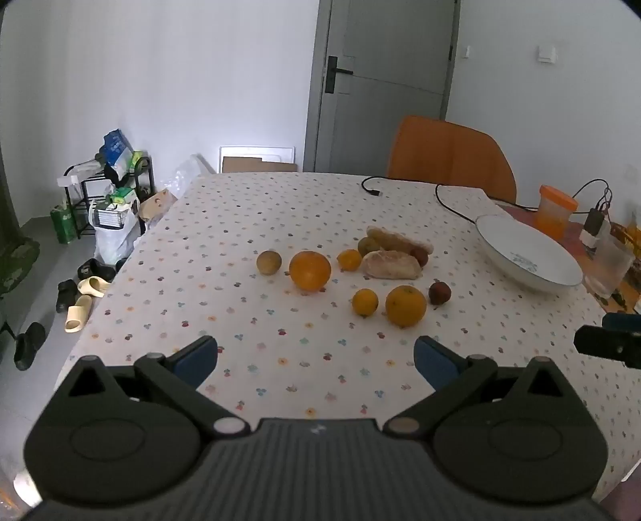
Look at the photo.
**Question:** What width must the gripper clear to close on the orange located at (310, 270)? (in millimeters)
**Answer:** About 42 mm across.

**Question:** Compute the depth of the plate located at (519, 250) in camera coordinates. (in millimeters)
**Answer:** Maybe 434 mm.

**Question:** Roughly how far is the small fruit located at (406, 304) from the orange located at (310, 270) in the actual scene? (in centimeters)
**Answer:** It comes to 9.8 cm.

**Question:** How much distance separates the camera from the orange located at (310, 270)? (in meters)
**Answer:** 0.295 m, roughly.

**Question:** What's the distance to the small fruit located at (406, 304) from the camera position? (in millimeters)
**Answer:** Approximately 267 mm.

